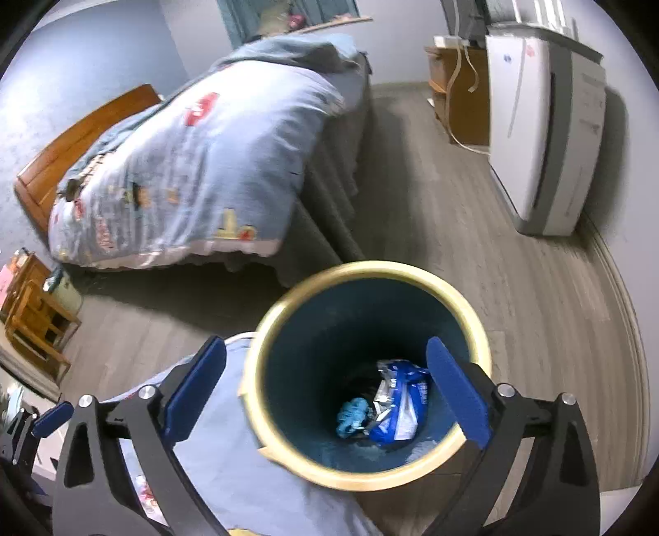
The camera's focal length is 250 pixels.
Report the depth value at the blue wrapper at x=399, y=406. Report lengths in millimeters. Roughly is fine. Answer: 356
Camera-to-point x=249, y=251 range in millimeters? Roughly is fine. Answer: 287
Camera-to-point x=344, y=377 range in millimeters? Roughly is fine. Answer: 448
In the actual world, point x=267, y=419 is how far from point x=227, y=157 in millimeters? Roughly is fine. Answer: 296
